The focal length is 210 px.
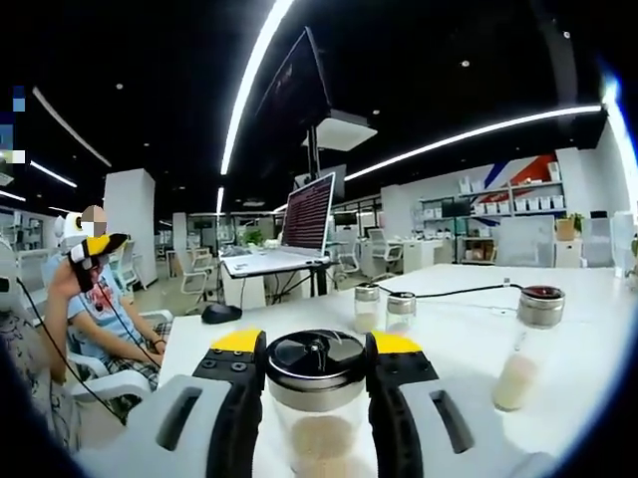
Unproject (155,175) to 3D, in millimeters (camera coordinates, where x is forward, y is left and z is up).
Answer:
(3838, 3992, 1516)

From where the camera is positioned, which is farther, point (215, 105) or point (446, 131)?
point (446, 131)

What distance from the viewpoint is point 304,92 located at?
495 millimetres

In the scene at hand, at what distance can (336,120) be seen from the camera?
2671 mm

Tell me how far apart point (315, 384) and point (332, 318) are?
390 mm

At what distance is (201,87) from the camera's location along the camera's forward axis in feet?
5.904

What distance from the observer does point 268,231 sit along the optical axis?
16.336 feet

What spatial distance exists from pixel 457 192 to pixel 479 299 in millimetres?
5073

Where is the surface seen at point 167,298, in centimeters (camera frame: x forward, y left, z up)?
(260.3, 237.2, -96.9)

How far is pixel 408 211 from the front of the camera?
204.57 inches

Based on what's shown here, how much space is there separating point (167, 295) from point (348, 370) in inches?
149.82

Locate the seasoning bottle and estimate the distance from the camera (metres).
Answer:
[316, 398], 0.071 metres

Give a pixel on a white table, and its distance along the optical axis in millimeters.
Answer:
[469,329], 280 millimeters

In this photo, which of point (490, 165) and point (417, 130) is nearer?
point (417, 130)

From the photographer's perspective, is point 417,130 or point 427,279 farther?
point 417,130

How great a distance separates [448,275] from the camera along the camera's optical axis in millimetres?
712

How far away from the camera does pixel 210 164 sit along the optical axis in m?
4.033

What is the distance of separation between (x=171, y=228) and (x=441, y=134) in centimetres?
645.0

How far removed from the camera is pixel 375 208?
5.459 m
